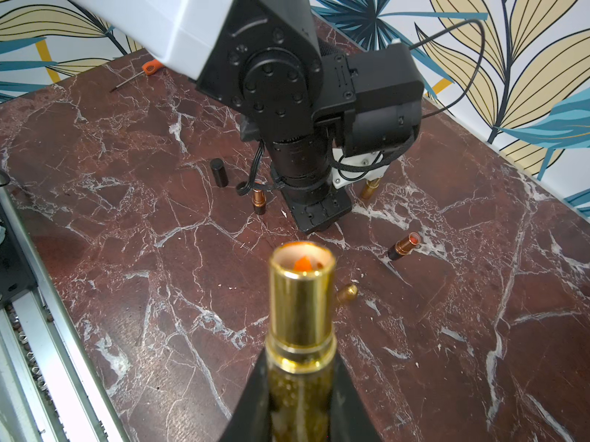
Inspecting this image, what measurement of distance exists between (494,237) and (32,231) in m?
0.71

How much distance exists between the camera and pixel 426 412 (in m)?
0.31

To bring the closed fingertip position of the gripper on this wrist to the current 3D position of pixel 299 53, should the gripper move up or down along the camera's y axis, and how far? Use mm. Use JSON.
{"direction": "up", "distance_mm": 137}

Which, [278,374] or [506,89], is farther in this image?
[506,89]

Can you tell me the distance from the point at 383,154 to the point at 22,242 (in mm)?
488

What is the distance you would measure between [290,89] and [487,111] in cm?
54.2

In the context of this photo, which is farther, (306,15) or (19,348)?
(19,348)

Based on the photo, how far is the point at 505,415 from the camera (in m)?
0.31

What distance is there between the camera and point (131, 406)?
285 millimetres

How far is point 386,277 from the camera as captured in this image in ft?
1.21

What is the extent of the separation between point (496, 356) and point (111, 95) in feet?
2.45

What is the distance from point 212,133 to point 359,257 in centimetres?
32.6

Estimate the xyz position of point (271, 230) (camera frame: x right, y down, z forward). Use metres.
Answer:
(-0.036, 0.013, 0.385)

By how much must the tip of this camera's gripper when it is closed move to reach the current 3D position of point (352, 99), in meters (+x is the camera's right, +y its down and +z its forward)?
(0.040, -0.130, 0.079)

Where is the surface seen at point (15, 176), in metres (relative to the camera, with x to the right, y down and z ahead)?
(-0.433, -0.064, 0.386)

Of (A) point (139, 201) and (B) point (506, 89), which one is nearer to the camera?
(A) point (139, 201)

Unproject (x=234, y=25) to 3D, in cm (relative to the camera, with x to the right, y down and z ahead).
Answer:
(-3.0, -8.9, 12.1)

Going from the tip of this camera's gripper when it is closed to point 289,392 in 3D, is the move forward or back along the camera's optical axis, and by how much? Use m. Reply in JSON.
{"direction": "back", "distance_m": 0.029}

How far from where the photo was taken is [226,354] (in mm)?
313

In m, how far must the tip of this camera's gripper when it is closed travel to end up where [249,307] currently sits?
0.26

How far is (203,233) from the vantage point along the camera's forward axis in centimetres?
37.4

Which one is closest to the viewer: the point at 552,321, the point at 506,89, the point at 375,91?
the point at 375,91

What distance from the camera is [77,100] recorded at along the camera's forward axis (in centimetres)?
45.7

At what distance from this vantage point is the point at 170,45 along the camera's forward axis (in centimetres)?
12.2

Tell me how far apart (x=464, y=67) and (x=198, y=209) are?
56.1cm

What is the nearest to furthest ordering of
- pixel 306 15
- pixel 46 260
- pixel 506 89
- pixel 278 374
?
pixel 278 374 → pixel 306 15 → pixel 46 260 → pixel 506 89

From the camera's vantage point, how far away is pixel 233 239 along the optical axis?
37.4 cm
